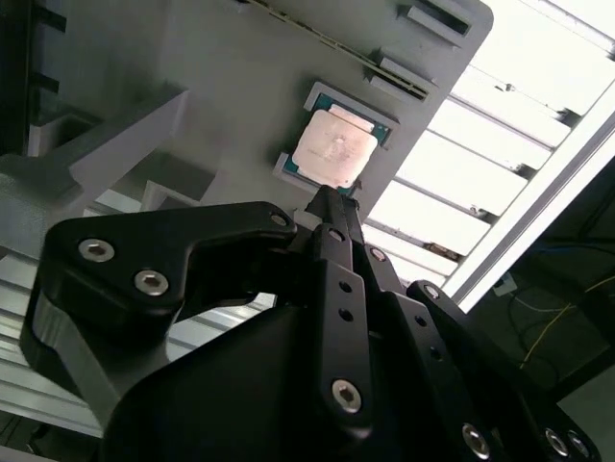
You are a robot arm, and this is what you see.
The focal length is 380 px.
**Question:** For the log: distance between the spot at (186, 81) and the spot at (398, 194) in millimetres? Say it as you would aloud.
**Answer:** One hundred fifty-eight millimetres

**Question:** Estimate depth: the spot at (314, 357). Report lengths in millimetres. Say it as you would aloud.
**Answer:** Sixty-eight millimetres

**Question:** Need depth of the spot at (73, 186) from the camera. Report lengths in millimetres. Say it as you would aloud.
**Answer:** One hundred twenty-seven millimetres

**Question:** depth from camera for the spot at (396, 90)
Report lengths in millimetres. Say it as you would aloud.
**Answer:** Two hundred four millimetres

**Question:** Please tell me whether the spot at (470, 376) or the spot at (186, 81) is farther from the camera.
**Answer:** The spot at (186, 81)

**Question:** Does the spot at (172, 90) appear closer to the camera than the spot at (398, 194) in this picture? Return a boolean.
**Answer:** True

